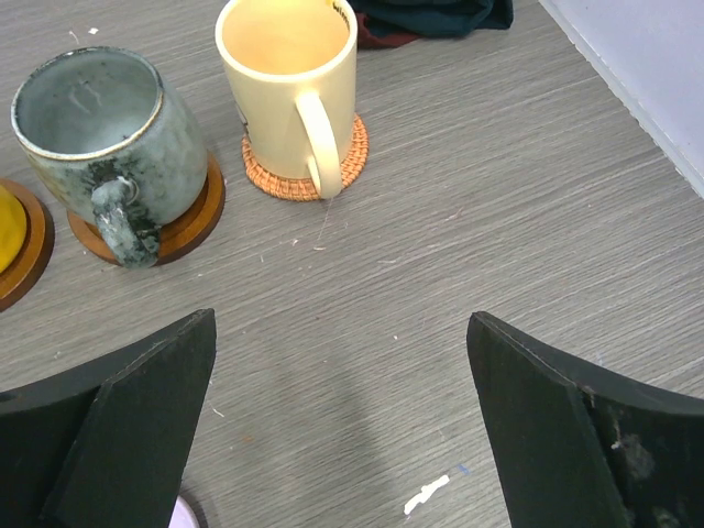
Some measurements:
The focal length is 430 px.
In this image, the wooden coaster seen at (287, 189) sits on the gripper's left.
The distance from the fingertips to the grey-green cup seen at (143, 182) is 15.5 centimeters.
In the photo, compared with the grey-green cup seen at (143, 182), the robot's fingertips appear lower.
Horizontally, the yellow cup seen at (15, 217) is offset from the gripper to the left.
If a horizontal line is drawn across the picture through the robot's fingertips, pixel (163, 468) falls below it.
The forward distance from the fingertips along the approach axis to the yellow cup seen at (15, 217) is 12.5 centimeters.
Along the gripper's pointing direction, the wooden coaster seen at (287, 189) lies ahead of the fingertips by 16.2 centimeters.
